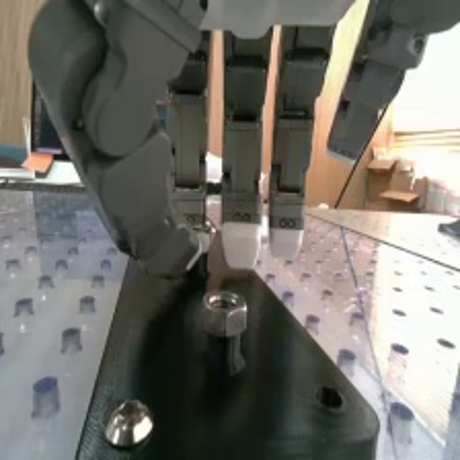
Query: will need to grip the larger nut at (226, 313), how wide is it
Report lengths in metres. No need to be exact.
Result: 0.01 metres
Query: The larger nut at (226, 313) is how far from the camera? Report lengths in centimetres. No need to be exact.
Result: 8 centimetres
